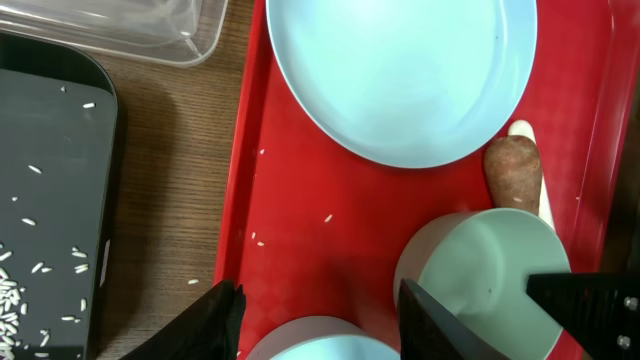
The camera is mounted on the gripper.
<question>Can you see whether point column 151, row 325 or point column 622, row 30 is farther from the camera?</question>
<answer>That's point column 622, row 30.</answer>
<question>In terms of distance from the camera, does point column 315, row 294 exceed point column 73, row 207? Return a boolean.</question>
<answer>True</answer>
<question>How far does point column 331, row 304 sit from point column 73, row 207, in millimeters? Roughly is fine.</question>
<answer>Around 164 mm, point to point.</answer>
